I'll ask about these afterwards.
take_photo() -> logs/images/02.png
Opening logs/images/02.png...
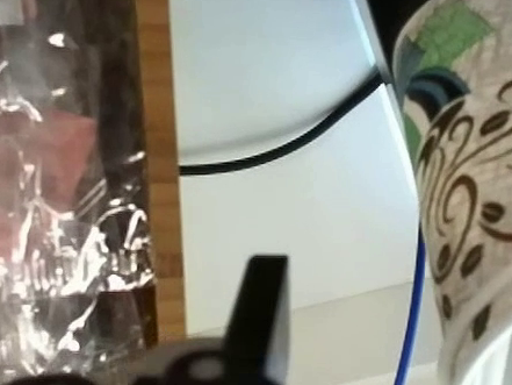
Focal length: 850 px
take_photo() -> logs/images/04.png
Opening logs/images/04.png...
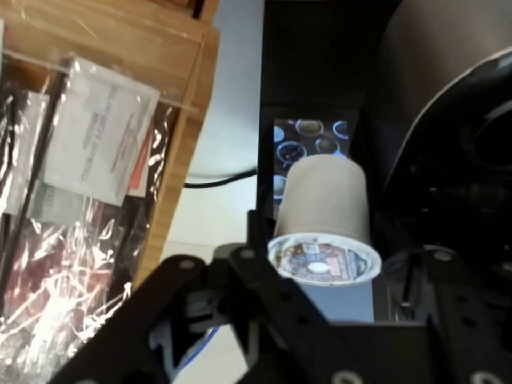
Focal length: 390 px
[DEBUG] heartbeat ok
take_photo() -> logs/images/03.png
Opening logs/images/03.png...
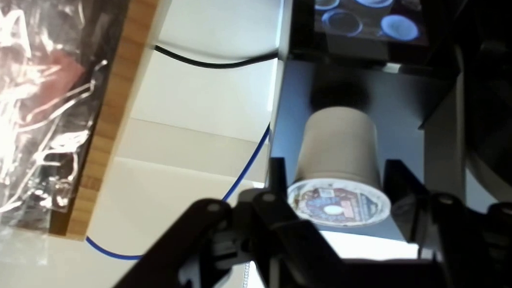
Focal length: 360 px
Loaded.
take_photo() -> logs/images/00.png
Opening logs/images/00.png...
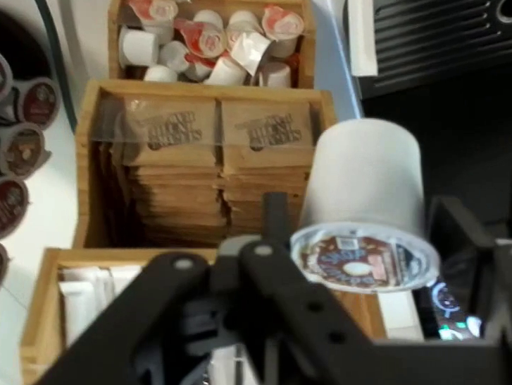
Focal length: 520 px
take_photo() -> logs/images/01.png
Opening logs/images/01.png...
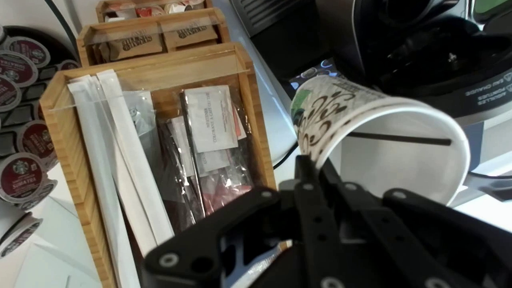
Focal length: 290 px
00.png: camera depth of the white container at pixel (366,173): 16 cm
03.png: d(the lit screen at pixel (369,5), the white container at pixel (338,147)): 8 cm
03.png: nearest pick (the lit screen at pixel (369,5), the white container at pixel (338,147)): The white container
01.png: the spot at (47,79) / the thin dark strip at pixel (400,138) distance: 45 cm
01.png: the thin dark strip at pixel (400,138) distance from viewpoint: 19 cm
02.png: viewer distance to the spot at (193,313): 87 cm
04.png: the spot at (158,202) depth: 19 cm
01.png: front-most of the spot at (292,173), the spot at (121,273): The spot at (121,273)
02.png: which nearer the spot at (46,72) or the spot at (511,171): The spot at (511,171)
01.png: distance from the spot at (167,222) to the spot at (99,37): 24 cm
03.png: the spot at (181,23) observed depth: 57 cm
